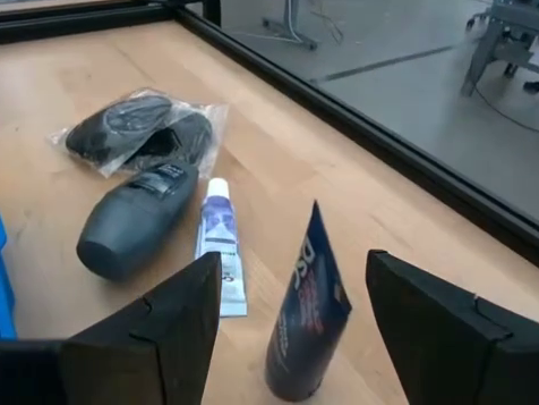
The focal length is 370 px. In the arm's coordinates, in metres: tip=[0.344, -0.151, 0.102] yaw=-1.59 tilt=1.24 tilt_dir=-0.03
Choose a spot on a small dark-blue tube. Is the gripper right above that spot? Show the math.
Small dark-blue tube: at (304, 305)
Where the gripper would land: below the picture
Error right in the picture ≈ 0.007 m
Error up in the picture ≈ 0.007 m
Picture right, in the arm's axes = (cos(yaw), sin(yaw)) = (cos(-1.59), sin(-1.59)) = (-0.019, -1.000)
Picture up, in the arm's axes = (-sin(yaw), cos(yaw)) = (1.000, -0.019)
Move = error right × picture right + error up × picture up = 0.007 × (-0.019, -1.000) + 0.007 × (1.000, -0.019) = (0.007, -0.007) m
Target = tip + move = (0.344, -0.151) + (0.007, -0.007) = (0.351, -0.158) m
Distance to move = √(0.007² + (-0.007)²) = 0.010 m
Lined up (within 0.02 m)? 0.010 < 0.02, so yes
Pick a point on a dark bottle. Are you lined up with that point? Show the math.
Dark bottle: at (129, 221)
Where the gripper would land: below the picture
Error right in the picture ≈ -0.082 m
Error up in the picture ≈ 0.082 m
Picture right, in the arm's axes = (cos(yaw), sin(yaw)) = (cos(-1.59), sin(-1.59)) = (-0.019, -1.000)
Picture up, in the arm's axes = (-sin(yaw), cos(yaw)) = (1.000, -0.019)
Move = error right × picture right + error up × picture up = -0.082 × (-0.019, -1.000) + 0.082 × (1.000, -0.019) = (0.084, 0.080) m
Target = tip + move = (0.344, -0.151) + (0.084, 0.080) = (0.428, -0.071) m
Distance to move = √(0.084² + 0.080²) = 0.116 m
Lined up (within 0.02 m)? 0.116 ≥ 0.02, so no
